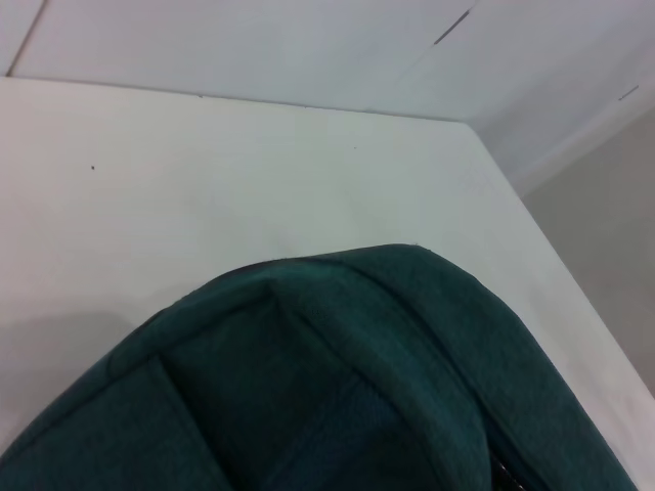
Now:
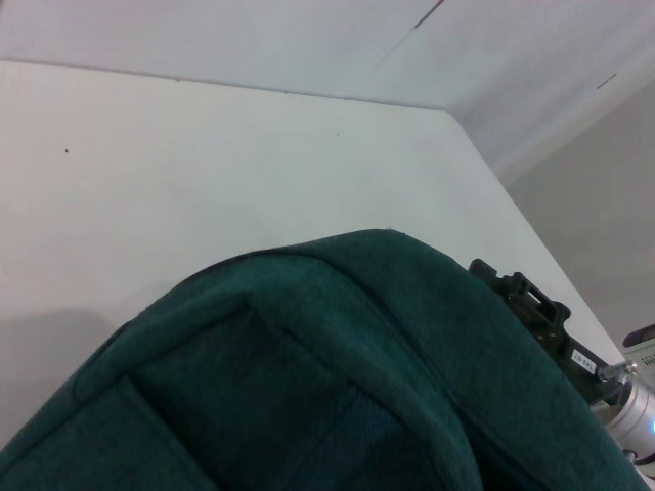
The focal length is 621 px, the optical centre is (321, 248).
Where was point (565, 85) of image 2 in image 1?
[584, 98]
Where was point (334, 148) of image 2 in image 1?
[352, 162]
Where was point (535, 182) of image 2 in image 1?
[552, 192]
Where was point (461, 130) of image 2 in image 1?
[478, 142]
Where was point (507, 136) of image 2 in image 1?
[524, 147]
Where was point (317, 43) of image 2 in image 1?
[339, 60]
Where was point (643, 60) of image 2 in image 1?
out of view
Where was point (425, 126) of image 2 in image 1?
[443, 138]
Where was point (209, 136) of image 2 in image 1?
[231, 151]
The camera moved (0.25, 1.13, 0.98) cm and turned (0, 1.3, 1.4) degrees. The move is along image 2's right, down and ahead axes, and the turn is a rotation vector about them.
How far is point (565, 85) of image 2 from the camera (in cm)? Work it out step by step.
In image 1: (584, 98)
Lens distortion: small
With the camera's turn undone = (584, 98) rotated by (0, -1.3, -1.4) degrees = (564, 93)
Shift in y = 93 - 85 = 8 px, too small to triangulate
Depth by eye ≈ 107.2 cm
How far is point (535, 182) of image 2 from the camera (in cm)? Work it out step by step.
In image 1: (552, 192)
Lens distortion: small
With the camera's turn undone = (552, 192) rotated by (0, -1.3, -1.4) degrees = (535, 187)
Shift in y = 187 - 182 = 5 px, too small to triangulate
Depth by eye ≈ 165.4 cm
